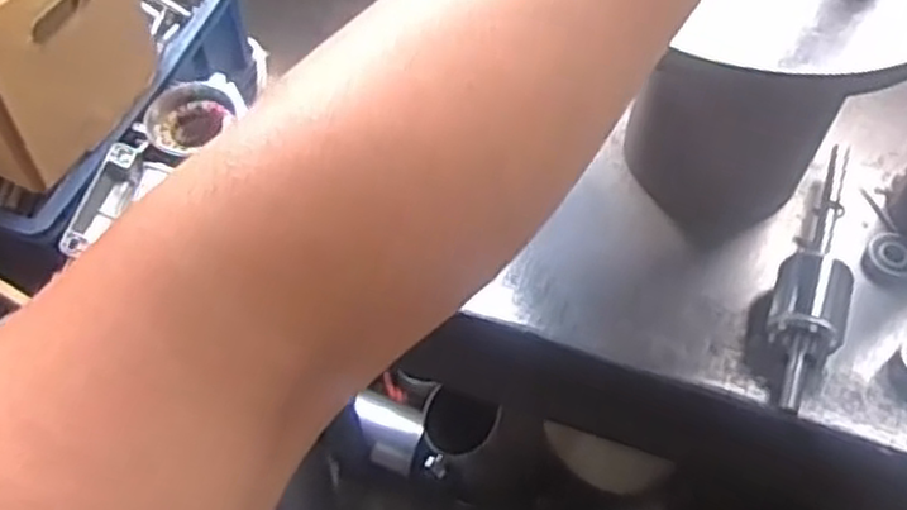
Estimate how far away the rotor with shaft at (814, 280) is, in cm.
60.8
